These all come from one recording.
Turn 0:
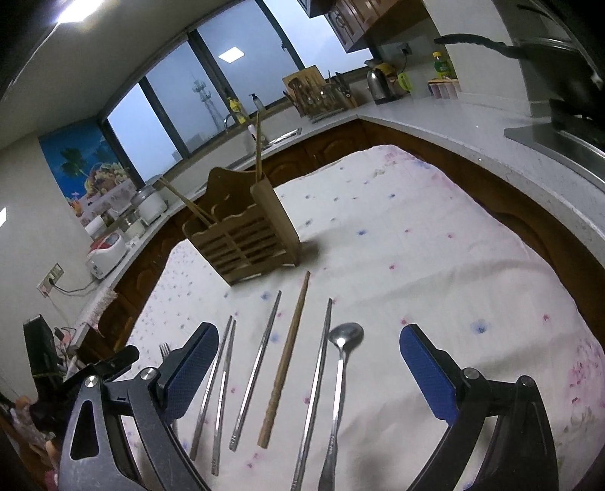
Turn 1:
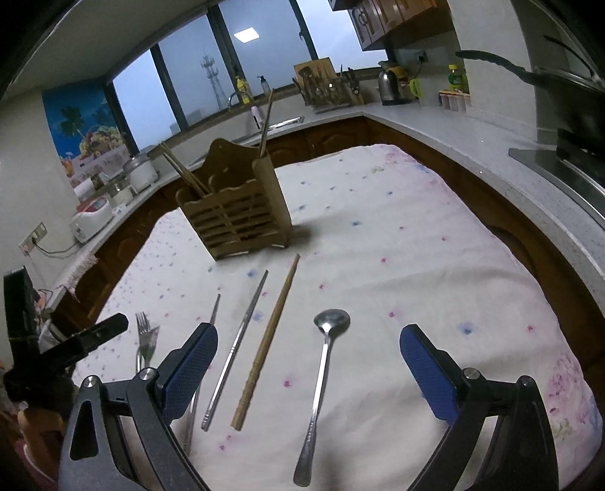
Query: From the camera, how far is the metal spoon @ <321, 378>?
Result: 17.6 cm
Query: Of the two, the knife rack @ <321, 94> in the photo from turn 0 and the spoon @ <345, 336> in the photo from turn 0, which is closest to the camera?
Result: The spoon
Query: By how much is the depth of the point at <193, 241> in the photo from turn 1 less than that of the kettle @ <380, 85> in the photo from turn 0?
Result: 50.1 cm
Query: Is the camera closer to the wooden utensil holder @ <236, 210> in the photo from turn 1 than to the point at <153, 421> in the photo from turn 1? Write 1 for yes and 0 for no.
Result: 0
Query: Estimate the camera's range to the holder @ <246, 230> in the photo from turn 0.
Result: 31.2 cm
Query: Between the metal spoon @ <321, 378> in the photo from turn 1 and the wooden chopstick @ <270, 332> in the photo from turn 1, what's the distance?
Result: 7.5 cm
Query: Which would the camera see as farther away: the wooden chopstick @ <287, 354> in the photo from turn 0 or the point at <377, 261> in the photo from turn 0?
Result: The point at <377, 261> in the photo from turn 0
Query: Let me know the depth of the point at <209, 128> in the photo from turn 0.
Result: 164.2 cm
